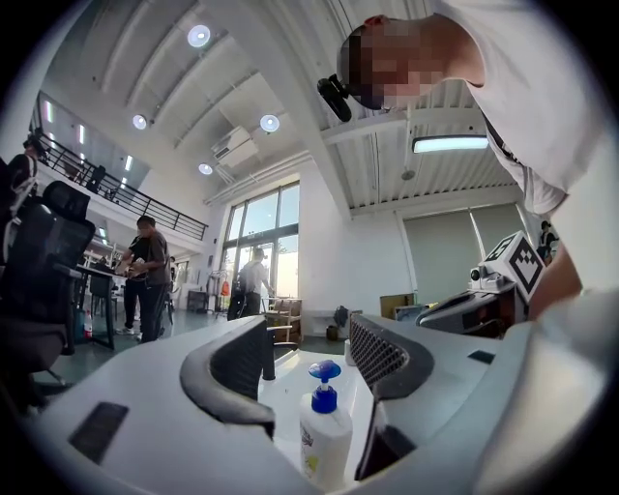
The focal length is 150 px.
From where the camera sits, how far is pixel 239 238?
5.066m

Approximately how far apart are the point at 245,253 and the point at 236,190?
2731 millimetres

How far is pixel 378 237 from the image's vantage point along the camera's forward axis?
303.1 centimetres

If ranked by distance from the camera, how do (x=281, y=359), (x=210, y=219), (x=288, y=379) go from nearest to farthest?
1. (x=288, y=379)
2. (x=281, y=359)
3. (x=210, y=219)

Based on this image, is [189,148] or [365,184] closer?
[365,184]

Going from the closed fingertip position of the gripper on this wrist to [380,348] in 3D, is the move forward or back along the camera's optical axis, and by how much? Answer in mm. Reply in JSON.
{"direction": "back", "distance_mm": 55}

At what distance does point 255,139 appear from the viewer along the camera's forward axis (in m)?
4.469

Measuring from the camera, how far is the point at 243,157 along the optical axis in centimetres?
443.3

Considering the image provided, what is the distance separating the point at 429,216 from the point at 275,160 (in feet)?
17.300

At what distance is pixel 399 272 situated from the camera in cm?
265.9

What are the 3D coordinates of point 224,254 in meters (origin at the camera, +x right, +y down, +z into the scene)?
(-3.219, 0.311, 5.173)

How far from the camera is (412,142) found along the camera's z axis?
1.342 m

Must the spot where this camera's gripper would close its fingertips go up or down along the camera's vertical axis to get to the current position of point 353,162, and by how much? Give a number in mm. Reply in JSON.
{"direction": "up", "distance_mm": 1402}

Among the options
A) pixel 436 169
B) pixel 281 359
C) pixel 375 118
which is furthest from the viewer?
pixel 436 169

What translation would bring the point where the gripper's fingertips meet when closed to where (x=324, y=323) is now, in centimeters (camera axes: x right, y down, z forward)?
(30.0, 148.1, 261.5)

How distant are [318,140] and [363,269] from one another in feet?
8.117

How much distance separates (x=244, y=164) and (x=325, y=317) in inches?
251.22

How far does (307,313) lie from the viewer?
2.914m

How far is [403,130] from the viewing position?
4.781 feet

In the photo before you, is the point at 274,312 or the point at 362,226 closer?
the point at 274,312

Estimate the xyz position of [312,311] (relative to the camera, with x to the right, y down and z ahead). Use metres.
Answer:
(0.080, 1.353, 2.892)

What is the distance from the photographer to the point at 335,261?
3.217 m

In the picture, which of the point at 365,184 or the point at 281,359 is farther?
the point at 365,184

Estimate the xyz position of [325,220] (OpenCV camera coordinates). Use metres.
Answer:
(0.410, -0.645, 3.616)

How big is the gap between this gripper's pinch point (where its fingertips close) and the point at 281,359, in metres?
0.622

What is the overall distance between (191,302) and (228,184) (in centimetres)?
492.5

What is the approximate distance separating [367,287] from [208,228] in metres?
6.472
